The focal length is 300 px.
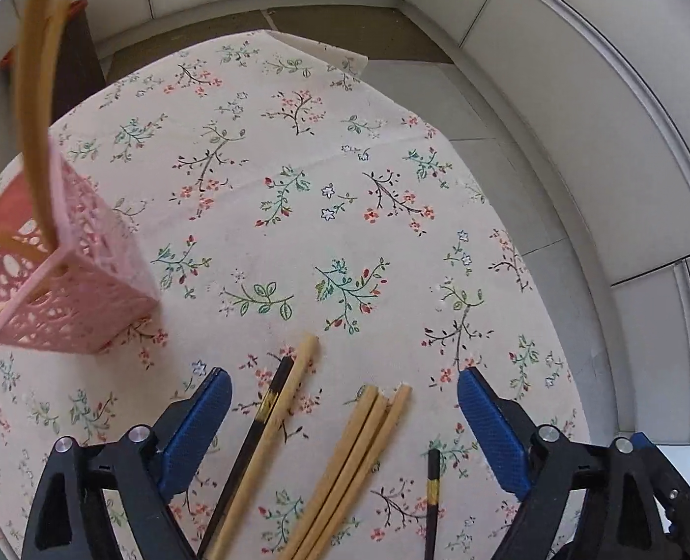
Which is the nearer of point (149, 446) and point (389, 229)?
point (149, 446)

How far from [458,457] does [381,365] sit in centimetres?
8.7

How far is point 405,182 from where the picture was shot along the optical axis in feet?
0.72

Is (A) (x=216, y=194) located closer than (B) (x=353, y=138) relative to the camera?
Yes

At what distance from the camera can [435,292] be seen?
19.8cm

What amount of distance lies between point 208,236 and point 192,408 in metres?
0.13

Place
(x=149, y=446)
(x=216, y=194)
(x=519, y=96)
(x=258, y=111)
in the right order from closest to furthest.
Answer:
1. (x=149, y=446)
2. (x=216, y=194)
3. (x=258, y=111)
4. (x=519, y=96)

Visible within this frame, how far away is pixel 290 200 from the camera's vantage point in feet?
0.65

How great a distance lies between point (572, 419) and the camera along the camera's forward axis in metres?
0.19

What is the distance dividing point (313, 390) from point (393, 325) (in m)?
0.06

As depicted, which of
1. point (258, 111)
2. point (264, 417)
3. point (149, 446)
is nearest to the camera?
point (149, 446)

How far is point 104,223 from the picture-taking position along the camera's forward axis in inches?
4.91

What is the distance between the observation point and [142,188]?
0.18 meters

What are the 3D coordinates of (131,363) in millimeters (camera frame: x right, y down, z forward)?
(-134, 51, 150)

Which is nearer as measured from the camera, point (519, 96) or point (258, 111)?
point (258, 111)

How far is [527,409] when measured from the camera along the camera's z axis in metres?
0.19

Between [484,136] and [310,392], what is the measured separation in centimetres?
72.3

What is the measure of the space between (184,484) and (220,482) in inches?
4.11

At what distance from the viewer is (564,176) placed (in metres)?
0.52

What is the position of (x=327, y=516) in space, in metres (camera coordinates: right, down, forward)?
(-0.011, 0.142, 0.141)

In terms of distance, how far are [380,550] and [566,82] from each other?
788mm

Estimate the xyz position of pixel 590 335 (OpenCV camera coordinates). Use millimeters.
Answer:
(590, 127, 540)

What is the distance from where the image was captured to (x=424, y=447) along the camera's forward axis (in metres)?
0.17
